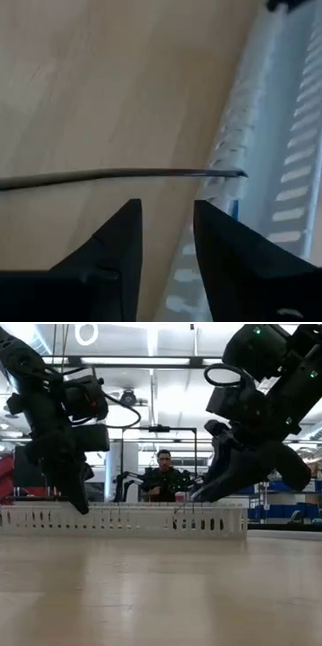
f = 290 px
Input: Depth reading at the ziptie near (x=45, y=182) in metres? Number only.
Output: 0.155
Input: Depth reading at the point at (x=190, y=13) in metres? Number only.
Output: 0.243
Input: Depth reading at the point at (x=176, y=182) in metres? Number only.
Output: 0.204
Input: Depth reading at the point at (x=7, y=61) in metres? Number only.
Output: 0.158
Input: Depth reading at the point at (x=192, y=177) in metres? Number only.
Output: 0.211
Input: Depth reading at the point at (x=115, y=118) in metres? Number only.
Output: 0.190
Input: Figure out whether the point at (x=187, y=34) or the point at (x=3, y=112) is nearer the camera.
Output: point at (x=3, y=112)
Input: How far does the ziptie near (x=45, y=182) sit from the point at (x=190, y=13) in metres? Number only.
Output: 0.182
